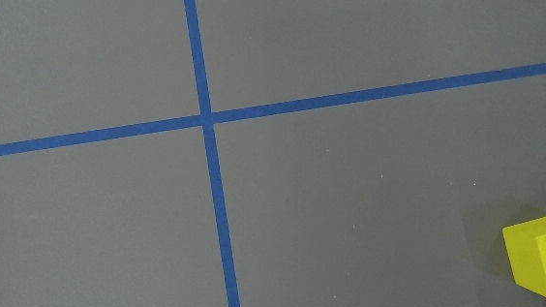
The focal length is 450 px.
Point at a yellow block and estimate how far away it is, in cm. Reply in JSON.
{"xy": [534, 240], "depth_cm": 35.2}
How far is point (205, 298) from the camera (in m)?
0.393
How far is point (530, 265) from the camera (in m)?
0.366
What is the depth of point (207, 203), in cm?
39.7
